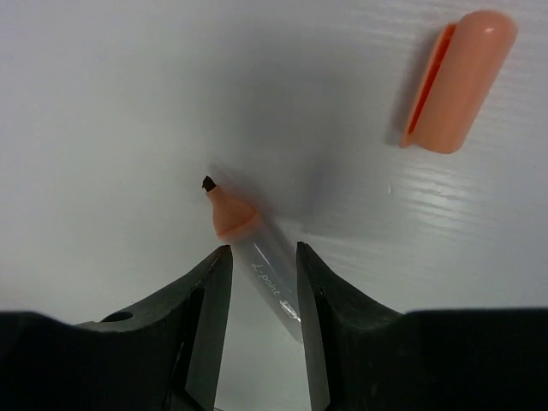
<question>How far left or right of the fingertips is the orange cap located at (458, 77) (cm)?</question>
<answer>right by 5.9 cm</answer>
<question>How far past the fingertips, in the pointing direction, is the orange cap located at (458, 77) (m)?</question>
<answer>~0.011 m</answer>
